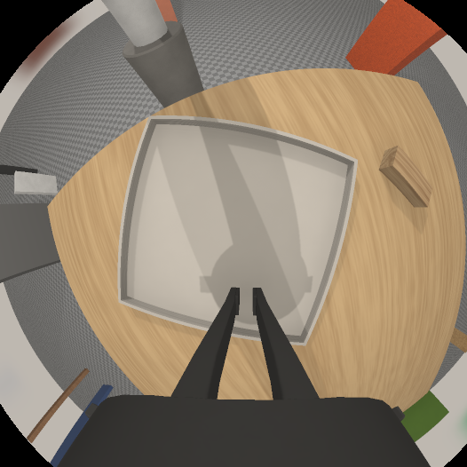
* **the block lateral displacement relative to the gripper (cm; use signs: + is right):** 16.6
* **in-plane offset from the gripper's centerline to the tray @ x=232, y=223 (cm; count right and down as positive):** [-1.2, -6.1]
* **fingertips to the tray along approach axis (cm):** 1.1
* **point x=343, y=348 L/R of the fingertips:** right
